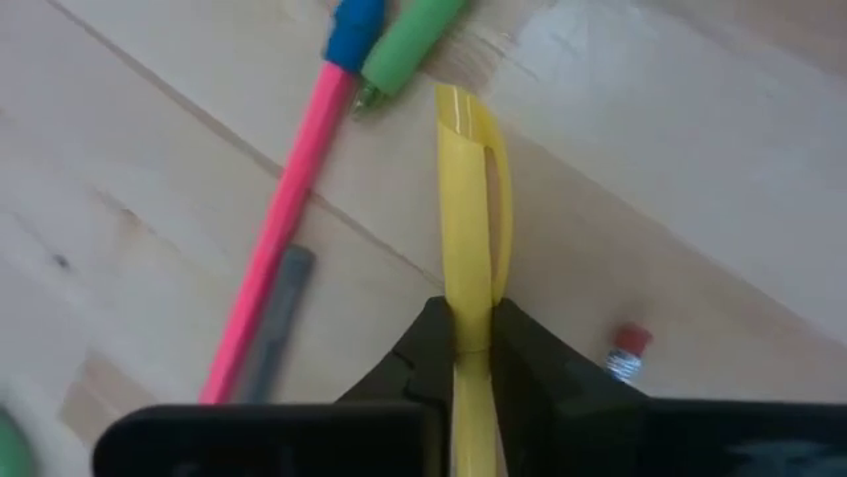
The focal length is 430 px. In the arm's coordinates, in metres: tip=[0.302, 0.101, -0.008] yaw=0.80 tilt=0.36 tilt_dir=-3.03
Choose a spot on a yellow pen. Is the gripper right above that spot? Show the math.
Yellow pen: pixel (466, 199)
Spot straight below the gripper: (472, 307)
Gap right in the picture ~ 0.000 m
Gap up in the picture ~ 0.030 m
Picture right, in the arm's axes = (cos(yaw), sin(yaw)) = (cos(0.80), sin(0.80)) = (0.697, 0.717)
Picture up, in the arm's axes = (-sin(yaw), cos(yaw)) = (-0.717, 0.697)
Move = gap right * picture right + gap up * picture up = 0.000 * (0.697, 0.717) + 0.030 * (-0.717, 0.697) = (-0.022, 0.021) m
New position = tip + move = (0.302, 0.101) + (-0.022, 0.021) = (0.280, 0.122) m
Distance to move = sqrt((-0.022)**2 + 0.021**2) = 0.030 m
Lined up (within 0.02 m)? 0.030 >= 0.02, so no
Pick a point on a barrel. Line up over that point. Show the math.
Barrel: pixel (466, 288)
Spot straight below the gripper: (472, 307)
Gap right in the picture ~ 0.002 m
Gap up in the picture ~ 0.008 m
Picture right, in the arm's axes = (cos(yaw), sin(yaw)) = (cos(0.80), sin(0.80)) = (0.697, 0.717)
Picture up, in the arm's axes = (-sin(yaw), cos(yaw)) = (-0.717, 0.697)
Move = gap right * picture right + gap up * picture up = 0.002 * (0.697, 0.717) + 0.008 * (-0.717, 0.697) = (-0.004, 0.007) m
New position = tip + move = (0.302, 0.101) + (-0.004, 0.007) = (0.298, 0.108) m
Distance to move = sqrt((-0.004)**2 + 0.007**2) = 0.008 m
Lined up already (within 0.02 m)? 0.008 < 0.02, so yes
